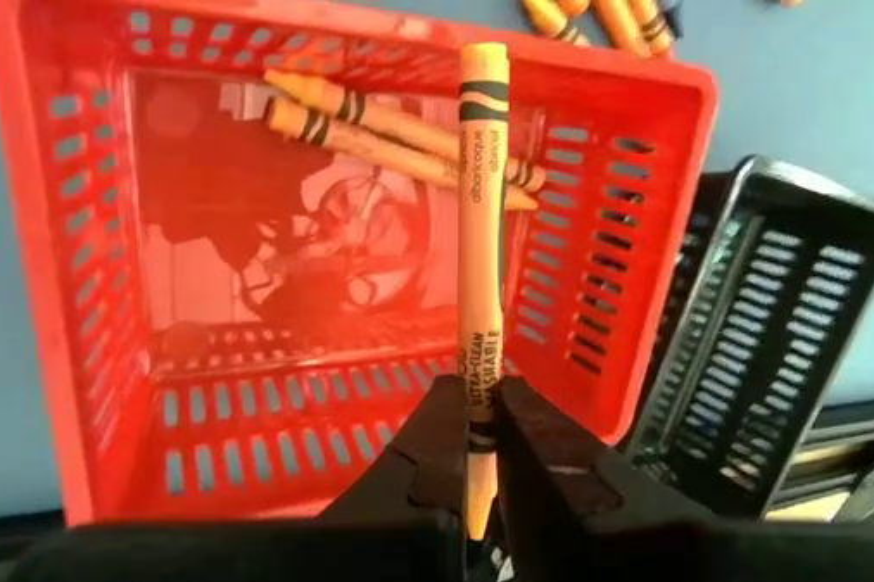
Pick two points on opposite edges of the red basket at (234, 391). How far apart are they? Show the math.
True span: about 14.5 cm
Edges: (25, 261), (672, 261)
Span in pixels = 672 - 25 = 647 px
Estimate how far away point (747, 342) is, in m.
0.264
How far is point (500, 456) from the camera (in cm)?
9.9
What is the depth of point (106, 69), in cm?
12.4
